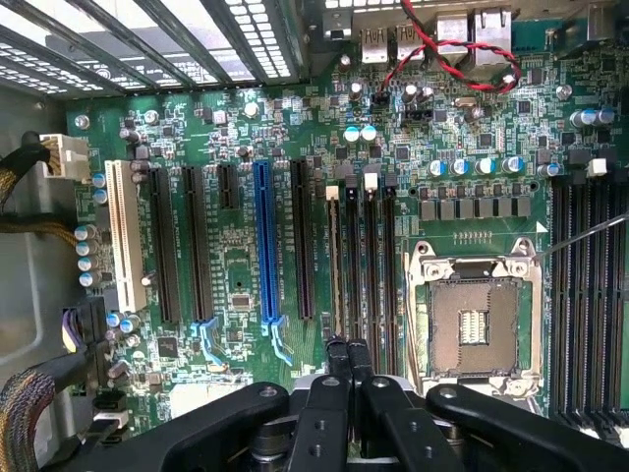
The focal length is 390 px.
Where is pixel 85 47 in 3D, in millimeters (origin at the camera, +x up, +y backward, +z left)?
(79, -157, 94)

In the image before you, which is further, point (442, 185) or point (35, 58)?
point (442, 185)

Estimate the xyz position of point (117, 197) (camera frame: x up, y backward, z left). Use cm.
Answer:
(2.4, -21.3, 10.9)

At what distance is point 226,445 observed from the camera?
0.294ft

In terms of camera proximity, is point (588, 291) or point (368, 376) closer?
point (368, 376)

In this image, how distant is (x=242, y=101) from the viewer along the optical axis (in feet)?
0.713

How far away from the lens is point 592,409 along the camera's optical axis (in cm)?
21.9

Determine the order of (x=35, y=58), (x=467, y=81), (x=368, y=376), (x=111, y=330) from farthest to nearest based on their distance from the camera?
1. (x=111, y=330)
2. (x=467, y=81)
3. (x=35, y=58)
4. (x=368, y=376)

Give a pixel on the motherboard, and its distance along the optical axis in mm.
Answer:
(246, 257), 226 mm

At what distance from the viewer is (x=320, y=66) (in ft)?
0.696

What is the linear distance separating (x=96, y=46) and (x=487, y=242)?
0.695 ft

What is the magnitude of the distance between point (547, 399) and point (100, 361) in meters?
0.264

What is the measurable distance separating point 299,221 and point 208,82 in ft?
0.297

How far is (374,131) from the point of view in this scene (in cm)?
20.6

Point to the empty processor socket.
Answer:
(476,324)

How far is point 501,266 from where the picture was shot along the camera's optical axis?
217 mm

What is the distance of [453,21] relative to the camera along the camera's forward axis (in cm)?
17.9

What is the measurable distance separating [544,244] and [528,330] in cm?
5.0

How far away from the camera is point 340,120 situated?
0.215m
